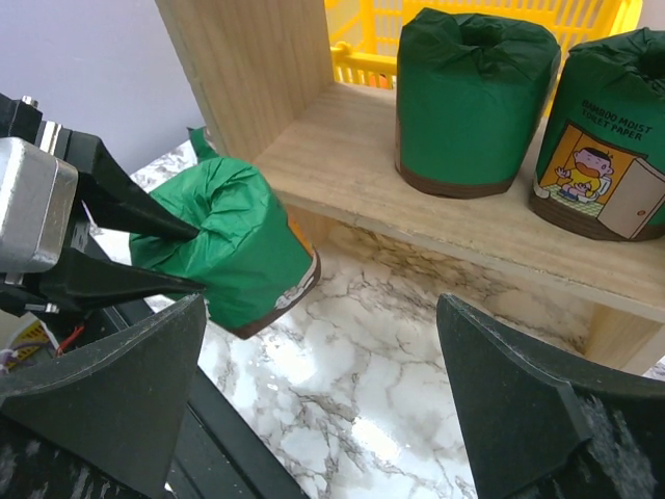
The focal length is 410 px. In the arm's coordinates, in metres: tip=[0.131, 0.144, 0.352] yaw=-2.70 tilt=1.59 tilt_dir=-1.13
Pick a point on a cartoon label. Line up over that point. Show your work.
Cartoon label: pixel (608, 182)
Where the gripper would land: (375, 495)
Gap right in the image: about 0.180 m
Gap up in the image: about 0.126 m
Image right, in the arm's axes = (cos(yaw), sin(yaw)) = (cos(-2.70), sin(-2.70)) = (-0.904, -0.427)
Image up, in the arm's axes = (-sin(yaw), cos(yaw)) = (0.427, -0.904)
Move = gap right * image right + gap up * image up = 0.180 * (-0.904, -0.427) + 0.126 * (0.427, -0.904) = (-0.109, -0.191) m
Goal = tip + move = (0.131, 0.144) + (-0.109, -0.191) = (0.022, -0.047) m
Length of the move = sqrt((-0.109)^2 + (-0.191)^2) = 0.220 m
Lined up before the move (within 0.02 m)? 0.220 >= 0.02, so no
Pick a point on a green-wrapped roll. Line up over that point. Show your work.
Green-wrapped roll: pixel (476, 73)
Where the gripper would land: (375, 495)
Gap right in the image: about 0.099 m
Gap up in the image: about 0.178 m
Image right, in the arm's axes = (cos(yaw), sin(yaw)) = (cos(-2.70), sin(-2.70)) = (-0.904, -0.427)
Image up, in the arm's axes = (-sin(yaw), cos(yaw)) = (0.427, -0.904)
Move = gap right * image right + gap up * image up = 0.099 * (-0.904, -0.427) + 0.178 * (0.427, -0.904) = (-0.013, -0.203) m
Goal = tip + move = (0.131, 0.144) + (-0.013, -0.203) = (0.118, -0.059) m
Length of the move = sqrt((-0.013)^2 + (-0.203)^2) = 0.203 m
Lined up before the move (within 0.02 m)? 0.203 >= 0.02, so no
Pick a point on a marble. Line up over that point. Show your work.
Marble: pixel (343, 387)
Where the gripper would land: (375, 495)
Gap right in the image: about -0.030 m
Gap up in the image: about 0.114 m
Image right, in the arm's axes = (cos(yaw), sin(yaw)) = (cos(-2.70), sin(-2.70)) = (-0.904, -0.427)
Image up, in the arm's axes = (-sin(yaw), cos(yaw)) = (0.427, -0.904)
Move = gap right * image right + gap up * image up = -0.030 * (-0.904, -0.427) + 0.114 * (0.427, -0.904) = (0.076, -0.090) m
Goal = tip + move = (0.131, 0.144) + (0.076, -0.090) = (0.207, 0.054) m
Length of the move = sqrt(0.076^2 + (-0.090)^2) = 0.118 m
Lined up before the move (within 0.02 m)? 0.118 >= 0.02, so no
